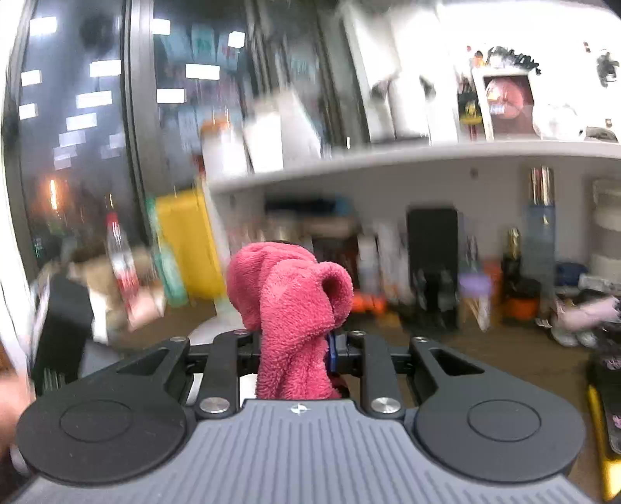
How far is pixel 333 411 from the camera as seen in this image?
0.056 meters

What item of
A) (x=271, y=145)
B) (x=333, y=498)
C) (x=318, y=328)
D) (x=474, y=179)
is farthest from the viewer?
(x=271, y=145)

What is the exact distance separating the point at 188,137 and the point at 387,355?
1372 millimetres

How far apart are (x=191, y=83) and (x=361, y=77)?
1813 mm

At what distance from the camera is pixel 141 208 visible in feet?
3.356

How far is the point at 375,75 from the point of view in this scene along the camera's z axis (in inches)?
93.13

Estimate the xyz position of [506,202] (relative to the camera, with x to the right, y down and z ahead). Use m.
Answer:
(0.337, -0.084, 0.378)

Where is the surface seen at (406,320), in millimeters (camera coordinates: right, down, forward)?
(152, 95, 383)

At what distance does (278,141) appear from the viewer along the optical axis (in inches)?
19.04

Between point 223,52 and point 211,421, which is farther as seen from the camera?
point 223,52

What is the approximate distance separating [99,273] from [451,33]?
3336 millimetres

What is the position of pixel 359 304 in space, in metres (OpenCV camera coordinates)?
(0.091, 0.078, 0.428)

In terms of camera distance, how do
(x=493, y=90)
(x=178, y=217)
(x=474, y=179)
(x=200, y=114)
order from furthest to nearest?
1. (x=493, y=90)
2. (x=200, y=114)
3. (x=178, y=217)
4. (x=474, y=179)

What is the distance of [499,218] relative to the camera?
0.391 m

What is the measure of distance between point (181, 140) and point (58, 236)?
2.271 ft

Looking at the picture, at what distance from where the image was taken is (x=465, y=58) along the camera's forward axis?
1964 millimetres

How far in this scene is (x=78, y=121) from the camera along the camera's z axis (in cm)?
77.8

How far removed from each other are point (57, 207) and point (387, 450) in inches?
45.60

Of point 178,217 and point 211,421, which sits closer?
point 211,421

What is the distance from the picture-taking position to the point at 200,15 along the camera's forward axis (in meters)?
1.164

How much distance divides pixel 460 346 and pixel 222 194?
18.57 inches

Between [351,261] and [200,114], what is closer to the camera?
[351,261]

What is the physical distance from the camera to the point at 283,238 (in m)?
0.471
